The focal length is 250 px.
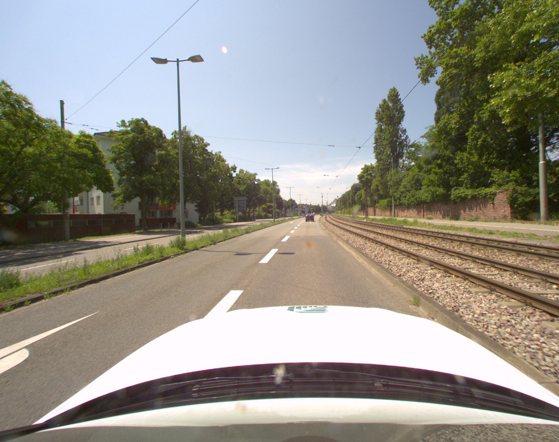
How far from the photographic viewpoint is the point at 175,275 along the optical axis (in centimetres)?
694

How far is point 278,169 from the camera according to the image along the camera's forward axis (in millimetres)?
39288

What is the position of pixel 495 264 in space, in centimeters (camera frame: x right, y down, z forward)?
(533, 106, 563)

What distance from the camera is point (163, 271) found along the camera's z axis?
763 cm

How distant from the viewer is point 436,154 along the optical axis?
2358 cm

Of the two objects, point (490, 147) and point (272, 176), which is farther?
point (272, 176)

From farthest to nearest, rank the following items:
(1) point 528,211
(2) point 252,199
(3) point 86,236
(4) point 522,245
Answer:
(2) point 252,199 > (3) point 86,236 > (1) point 528,211 > (4) point 522,245

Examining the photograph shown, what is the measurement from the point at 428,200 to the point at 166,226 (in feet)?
138

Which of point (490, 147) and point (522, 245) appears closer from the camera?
point (522, 245)

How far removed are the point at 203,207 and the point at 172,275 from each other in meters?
39.9

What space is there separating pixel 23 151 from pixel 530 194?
3298 cm

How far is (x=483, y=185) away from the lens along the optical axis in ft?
61.5

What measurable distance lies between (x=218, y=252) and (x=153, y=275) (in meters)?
4.03

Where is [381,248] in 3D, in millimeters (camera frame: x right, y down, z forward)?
(3977, 1042, 9322)

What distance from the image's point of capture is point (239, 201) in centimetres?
5831

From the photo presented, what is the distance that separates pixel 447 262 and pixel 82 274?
30.4 ft

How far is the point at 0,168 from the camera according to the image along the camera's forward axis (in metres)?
17.0

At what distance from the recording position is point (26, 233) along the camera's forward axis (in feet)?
67.7

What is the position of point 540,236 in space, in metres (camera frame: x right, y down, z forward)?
(10.10, 0.61, 8.64)

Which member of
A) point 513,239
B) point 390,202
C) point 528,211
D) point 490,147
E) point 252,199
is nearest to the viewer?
point 513,239

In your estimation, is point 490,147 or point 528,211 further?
point 490,147

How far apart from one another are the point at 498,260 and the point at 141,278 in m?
9.43

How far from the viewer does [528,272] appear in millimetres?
4743
